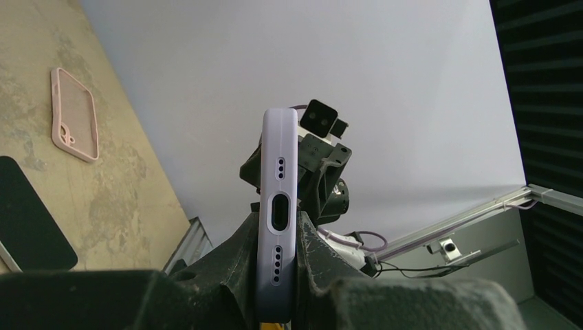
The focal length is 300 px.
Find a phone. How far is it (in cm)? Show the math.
Pixel: (278, 202)
Edges: (259, 215), (295, 216)
Apparent span = sqrt((295 - 259)**2 + (216 - 215)**2) = 36 px
True span ~ 1.1 cm
Distance from the camera = focal length * true span / apparent span = 300 * 1.1 / 36 = 9.2 cm
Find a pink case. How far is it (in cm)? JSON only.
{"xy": [75, 139], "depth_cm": 45.1}
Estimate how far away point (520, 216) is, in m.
2.698
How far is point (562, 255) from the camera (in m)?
2.465
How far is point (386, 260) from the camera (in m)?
0.844
